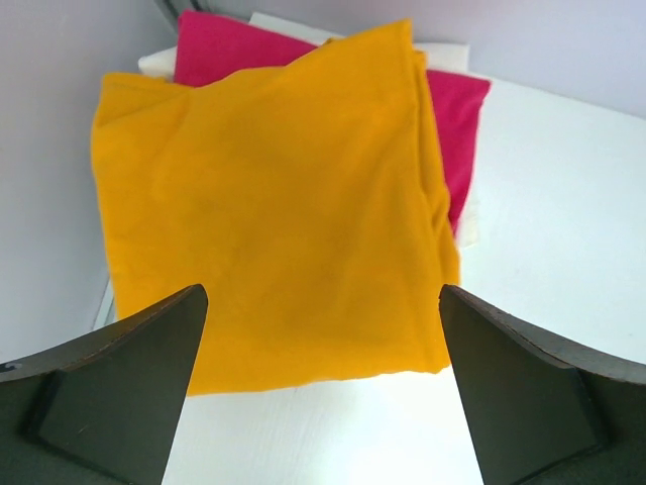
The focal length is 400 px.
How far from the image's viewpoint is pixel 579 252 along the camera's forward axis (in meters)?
0.31

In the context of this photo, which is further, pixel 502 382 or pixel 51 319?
pixel 51 319

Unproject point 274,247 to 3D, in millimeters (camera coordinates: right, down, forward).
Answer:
(-29, 0, 261)

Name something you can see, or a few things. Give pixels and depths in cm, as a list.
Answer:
- folded orange t-shirt [272, 212]: 26.2 cm

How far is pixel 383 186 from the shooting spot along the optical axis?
10.15 inches

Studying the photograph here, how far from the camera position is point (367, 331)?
9.82 inches

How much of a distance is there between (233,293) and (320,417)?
139mm

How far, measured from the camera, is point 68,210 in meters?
0.31

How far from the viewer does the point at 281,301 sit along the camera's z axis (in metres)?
0.26

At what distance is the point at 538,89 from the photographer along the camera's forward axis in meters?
0.32

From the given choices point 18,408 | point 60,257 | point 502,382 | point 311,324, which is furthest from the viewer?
point 60,257

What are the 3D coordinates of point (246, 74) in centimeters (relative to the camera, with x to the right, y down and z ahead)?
(-4.6, -11.2, 25.8)

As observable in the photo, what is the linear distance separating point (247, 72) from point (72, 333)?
0.915ft

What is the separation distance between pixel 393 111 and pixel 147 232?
177 mm

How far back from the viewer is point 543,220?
1.028 feet

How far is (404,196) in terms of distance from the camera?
0.25 metres

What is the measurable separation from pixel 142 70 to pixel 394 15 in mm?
186

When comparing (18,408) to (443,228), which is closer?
(18,408)
